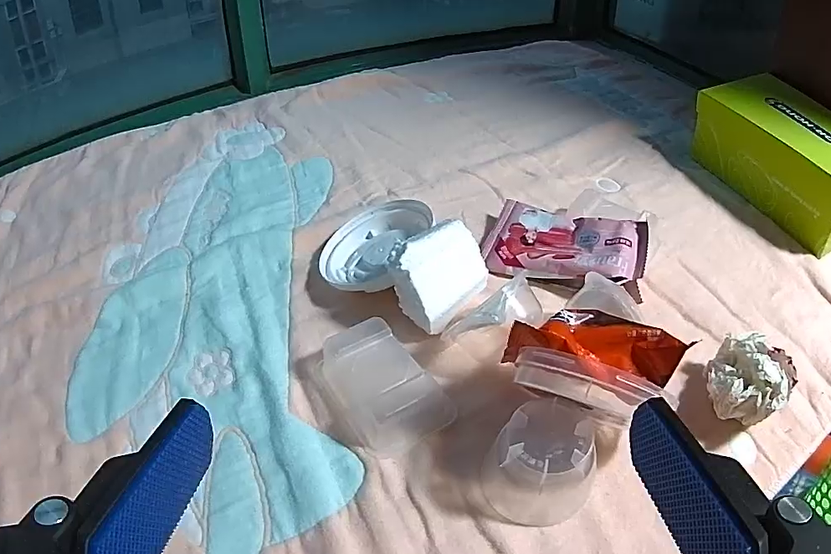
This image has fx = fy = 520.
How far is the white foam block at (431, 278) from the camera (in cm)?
35.0
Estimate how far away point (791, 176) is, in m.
0.40
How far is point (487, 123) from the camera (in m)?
0.59
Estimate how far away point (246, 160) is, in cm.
54.7
